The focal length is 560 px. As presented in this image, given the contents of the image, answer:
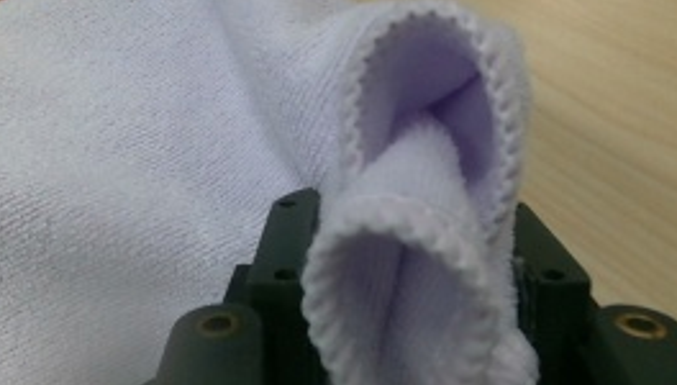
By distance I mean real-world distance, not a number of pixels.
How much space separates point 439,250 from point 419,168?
0.01 m

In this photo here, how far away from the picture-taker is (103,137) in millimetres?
132

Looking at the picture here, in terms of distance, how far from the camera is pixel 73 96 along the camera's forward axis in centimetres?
13.7

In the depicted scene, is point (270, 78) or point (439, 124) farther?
point (270, 78)

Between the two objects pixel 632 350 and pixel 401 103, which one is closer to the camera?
pixel 632 350

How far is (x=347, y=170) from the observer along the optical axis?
0.08 m

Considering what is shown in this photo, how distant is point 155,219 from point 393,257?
0.07 meters

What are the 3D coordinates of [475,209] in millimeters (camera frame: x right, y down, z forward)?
(19, 2, 77)

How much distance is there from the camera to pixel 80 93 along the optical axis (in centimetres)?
13.8

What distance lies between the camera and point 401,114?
0.282 feet

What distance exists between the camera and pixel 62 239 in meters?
0.11

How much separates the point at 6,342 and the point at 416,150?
86 mm

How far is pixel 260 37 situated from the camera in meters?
0.13

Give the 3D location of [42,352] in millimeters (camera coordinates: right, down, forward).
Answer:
(-57, 31, 107)

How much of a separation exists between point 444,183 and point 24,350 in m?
0.09

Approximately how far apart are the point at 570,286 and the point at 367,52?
0.04 metres

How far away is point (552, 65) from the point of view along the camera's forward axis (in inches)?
9.67

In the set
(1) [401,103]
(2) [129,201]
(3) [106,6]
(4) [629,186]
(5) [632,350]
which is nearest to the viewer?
(5) [632,350]

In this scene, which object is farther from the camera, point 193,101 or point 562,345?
point 193,101

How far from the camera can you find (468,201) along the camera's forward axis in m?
0.07

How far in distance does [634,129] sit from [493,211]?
0.17m

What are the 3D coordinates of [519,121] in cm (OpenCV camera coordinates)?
(2.4, -0.9, 7.4)

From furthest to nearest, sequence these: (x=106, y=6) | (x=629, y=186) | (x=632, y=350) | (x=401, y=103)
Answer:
(x=629, y=186) → (x=106, y=6) → (x=401, y=103) → (x=632, y=350)
